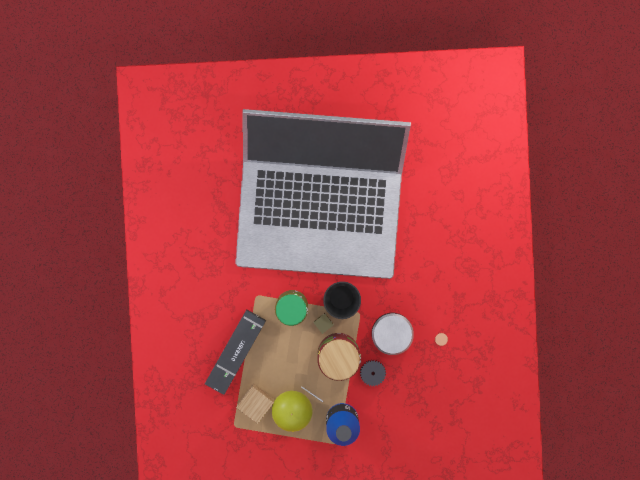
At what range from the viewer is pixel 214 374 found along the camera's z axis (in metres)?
3.154

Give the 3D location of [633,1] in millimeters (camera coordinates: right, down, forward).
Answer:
(777, -591, 3841)

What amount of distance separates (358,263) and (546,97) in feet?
3.036

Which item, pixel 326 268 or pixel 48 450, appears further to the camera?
pixel 48 450

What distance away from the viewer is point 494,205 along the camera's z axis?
3178 mm

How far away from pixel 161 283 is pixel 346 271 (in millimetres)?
381

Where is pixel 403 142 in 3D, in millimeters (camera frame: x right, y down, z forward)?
(164, -191, 3045)

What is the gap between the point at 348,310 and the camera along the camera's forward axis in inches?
124.07

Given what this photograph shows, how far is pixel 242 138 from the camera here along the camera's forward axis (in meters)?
3.173

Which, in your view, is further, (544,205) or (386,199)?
(544,205)

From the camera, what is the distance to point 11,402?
387.5 centimetres

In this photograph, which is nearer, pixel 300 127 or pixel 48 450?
pixel 300 127

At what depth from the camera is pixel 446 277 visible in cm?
318.3

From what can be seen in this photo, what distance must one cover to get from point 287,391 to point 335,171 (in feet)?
1.504

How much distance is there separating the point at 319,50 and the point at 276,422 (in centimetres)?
110.1

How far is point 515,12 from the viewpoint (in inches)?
151.25

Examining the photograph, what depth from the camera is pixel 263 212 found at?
10.388 feet
